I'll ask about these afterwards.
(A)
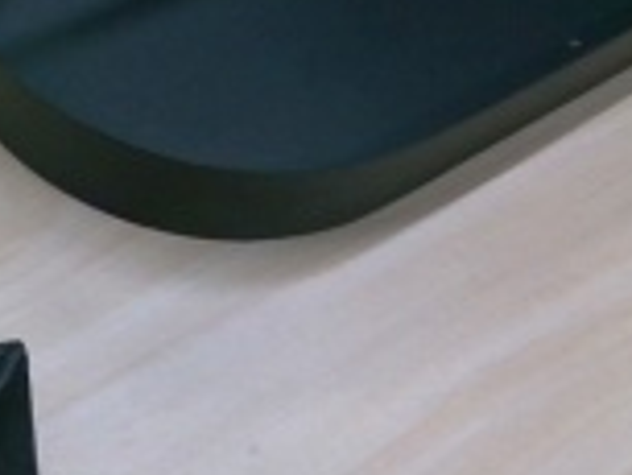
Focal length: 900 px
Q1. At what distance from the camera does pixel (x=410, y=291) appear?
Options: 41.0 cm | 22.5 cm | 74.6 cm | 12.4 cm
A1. 22.5 cm

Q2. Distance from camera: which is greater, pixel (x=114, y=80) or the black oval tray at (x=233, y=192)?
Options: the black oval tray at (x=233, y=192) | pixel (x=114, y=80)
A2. pixel (x=114, y=80)

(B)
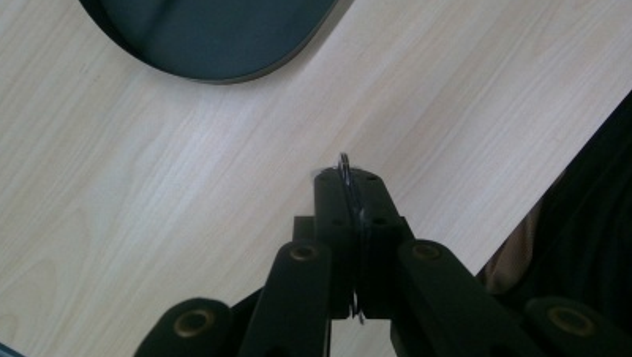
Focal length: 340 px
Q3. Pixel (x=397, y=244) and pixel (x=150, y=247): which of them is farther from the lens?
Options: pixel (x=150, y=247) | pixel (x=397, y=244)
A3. pixel (x=150, y=247)

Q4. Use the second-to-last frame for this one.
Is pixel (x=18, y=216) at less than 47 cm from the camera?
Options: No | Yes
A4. Yes

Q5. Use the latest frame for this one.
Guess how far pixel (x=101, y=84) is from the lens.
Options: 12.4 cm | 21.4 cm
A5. 21.4 cm

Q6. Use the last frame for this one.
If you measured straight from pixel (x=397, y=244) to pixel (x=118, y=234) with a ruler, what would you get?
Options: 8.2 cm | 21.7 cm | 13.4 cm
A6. 21.7 cm

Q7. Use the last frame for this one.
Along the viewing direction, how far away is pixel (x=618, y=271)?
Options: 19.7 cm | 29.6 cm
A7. 29.6 cm

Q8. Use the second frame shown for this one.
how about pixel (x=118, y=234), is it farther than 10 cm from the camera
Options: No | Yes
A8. Yes

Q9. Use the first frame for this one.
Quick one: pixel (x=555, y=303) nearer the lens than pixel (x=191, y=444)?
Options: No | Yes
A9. No

